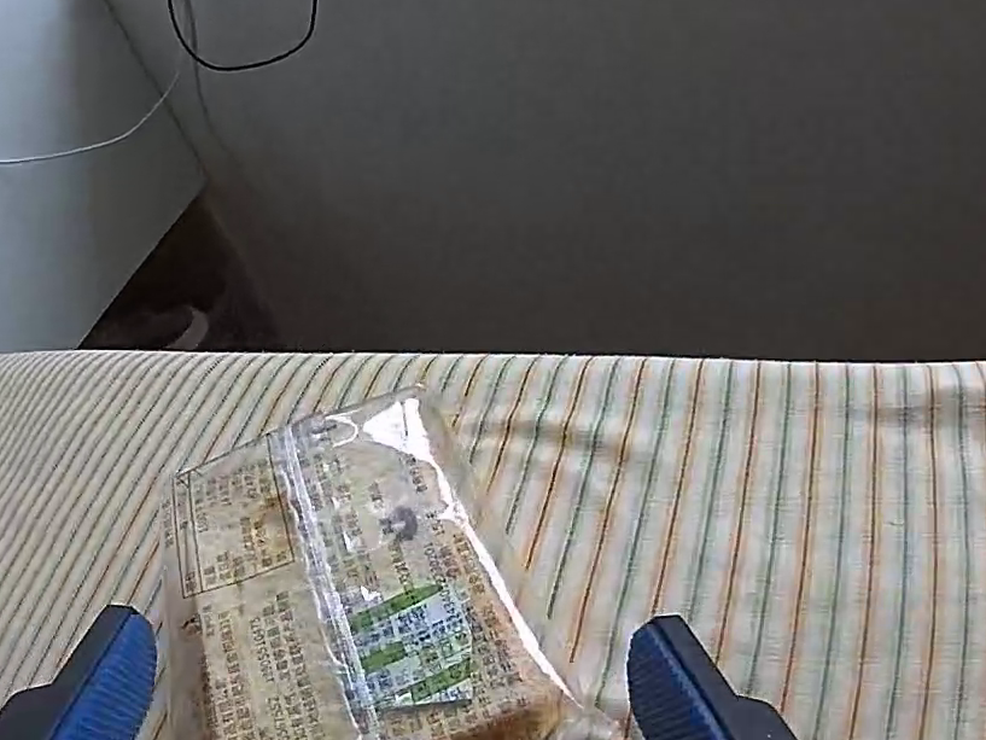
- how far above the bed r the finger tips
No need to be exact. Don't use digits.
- seven centimetres
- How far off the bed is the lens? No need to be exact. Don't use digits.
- eighteen centimetres
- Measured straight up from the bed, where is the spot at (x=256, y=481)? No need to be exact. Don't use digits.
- four centimetres
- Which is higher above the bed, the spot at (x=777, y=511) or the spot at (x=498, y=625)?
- the spot at (x=498, y=625)
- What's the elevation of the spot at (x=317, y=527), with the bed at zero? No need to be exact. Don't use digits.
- four centimetres
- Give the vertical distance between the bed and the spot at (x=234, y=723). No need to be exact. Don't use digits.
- four centimetres
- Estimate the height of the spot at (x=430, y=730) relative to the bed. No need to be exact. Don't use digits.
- three centimetres
